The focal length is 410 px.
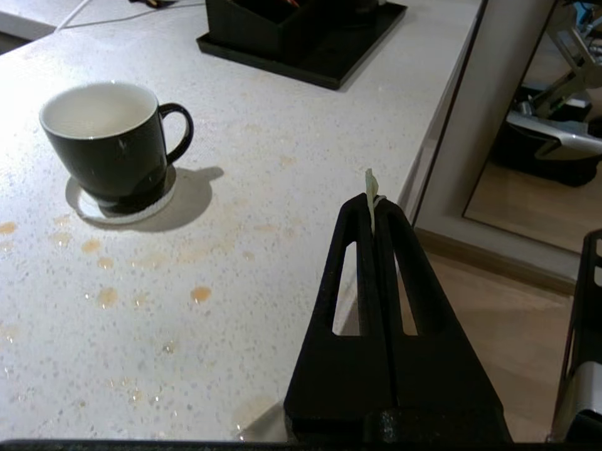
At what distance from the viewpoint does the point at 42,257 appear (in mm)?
372

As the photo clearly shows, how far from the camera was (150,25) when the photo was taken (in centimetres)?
70.4

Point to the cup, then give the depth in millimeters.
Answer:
(103,147), 337 millimeters

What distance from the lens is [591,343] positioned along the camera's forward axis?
0.38 m

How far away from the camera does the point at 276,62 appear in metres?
0.60

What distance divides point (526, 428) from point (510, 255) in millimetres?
536

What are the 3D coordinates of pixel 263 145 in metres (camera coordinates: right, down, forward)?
(-0.043, -0.094, 0.491)

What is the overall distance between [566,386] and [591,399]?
41mm

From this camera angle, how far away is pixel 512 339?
1.18 metres

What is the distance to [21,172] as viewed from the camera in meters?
0.45

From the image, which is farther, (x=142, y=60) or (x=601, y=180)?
(x=601, y=180)

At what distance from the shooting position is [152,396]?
0.29 meters

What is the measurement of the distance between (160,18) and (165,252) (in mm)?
533

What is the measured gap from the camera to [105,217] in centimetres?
40.2

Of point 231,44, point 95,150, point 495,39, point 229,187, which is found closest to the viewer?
point 95,150

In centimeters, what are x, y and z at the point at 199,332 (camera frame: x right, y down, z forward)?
(-7.9, 8.4, 32.5)

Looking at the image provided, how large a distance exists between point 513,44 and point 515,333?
0.82 metres

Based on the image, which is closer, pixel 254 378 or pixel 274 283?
pixel 254 378
